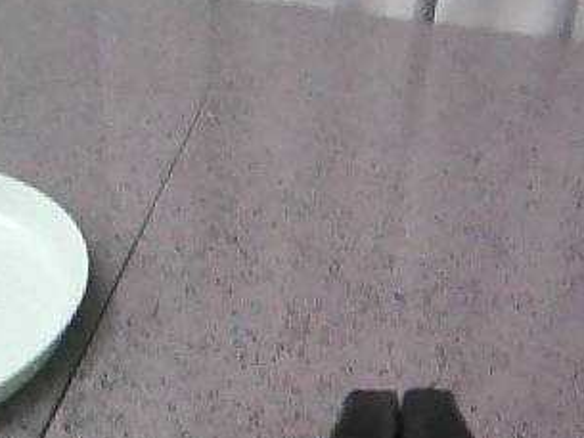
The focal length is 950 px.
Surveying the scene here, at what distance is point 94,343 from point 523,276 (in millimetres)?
199

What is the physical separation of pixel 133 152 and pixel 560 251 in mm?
230

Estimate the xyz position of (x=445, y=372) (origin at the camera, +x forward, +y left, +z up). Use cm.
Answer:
(38.3, -6.3, -6.3)

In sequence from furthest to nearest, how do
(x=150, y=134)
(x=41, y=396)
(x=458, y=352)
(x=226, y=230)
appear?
(x=150, y=134), (x=226, y=230), (x=458, y=352), (x=41, y=396)

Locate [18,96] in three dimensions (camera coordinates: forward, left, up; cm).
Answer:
(55.1, 15.1, 6.9)

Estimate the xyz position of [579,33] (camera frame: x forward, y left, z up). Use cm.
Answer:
(74.2, -23.1, 15.1)

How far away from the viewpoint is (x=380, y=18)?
731 millimetres

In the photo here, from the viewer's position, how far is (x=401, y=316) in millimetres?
413

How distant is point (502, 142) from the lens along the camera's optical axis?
56.9 centimetres

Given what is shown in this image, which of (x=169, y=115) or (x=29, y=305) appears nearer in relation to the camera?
(x=29, y=305)

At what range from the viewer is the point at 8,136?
1.688 ft

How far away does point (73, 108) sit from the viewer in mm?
547

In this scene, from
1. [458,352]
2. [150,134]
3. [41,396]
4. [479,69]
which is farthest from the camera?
[479,69]

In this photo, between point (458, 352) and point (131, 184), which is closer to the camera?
point (458, 352)

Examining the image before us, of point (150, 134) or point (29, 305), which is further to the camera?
point (150, 134)

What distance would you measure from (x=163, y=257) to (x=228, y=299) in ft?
0.137

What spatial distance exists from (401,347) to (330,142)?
0.185m

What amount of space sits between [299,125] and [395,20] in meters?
0.209

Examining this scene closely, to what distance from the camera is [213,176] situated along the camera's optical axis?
1.642ft

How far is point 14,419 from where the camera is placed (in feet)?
1.148

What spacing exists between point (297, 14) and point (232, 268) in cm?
32.9

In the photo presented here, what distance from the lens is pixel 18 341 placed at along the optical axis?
37.8 cm

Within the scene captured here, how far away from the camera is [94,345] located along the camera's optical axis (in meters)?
0.386
